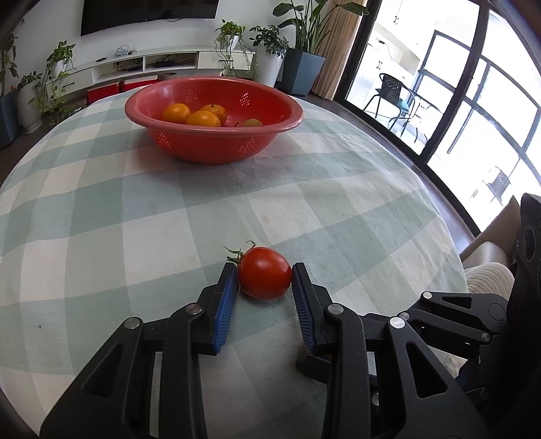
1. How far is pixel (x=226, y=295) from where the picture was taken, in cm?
About 9.1 cm.
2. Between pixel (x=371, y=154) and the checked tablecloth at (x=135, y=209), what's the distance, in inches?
Around 13.6 in.
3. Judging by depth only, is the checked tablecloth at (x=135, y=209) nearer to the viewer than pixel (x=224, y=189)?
yes
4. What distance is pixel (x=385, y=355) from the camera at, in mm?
56 mm from the camera.
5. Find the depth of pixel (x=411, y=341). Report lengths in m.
Roughly 0.052 m.
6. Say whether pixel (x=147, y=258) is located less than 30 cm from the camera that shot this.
yes
